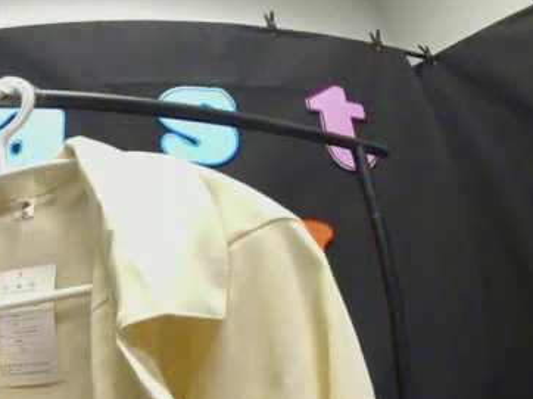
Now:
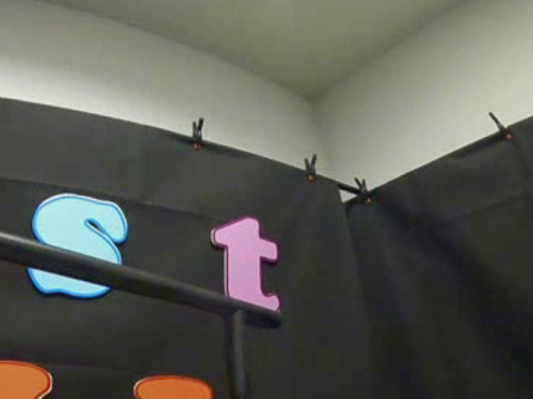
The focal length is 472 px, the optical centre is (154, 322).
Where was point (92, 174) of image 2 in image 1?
[193, 68]
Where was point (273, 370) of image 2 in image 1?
[382, 213]
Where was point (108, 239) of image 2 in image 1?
[223, 116]
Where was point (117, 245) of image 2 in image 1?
[231, 120]
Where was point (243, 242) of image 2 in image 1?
[334, 106]
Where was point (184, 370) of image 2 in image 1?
[305, 213]
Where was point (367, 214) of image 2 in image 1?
[436, 74]
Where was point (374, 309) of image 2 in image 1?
[458, 158]
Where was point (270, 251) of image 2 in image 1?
[358, 111]
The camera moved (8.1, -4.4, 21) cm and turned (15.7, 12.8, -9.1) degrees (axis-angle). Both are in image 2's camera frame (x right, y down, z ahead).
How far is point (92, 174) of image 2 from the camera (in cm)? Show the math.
Same point in image 1: (193, 68)
Lens distortion: too large to triangulate
Estimated depth ~ 101.3 cm
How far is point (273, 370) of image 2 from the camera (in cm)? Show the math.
Same point in image 1: (382, 213)
Lens distortion: too large to triangulate
Estimated depth ~ 105.9 cm
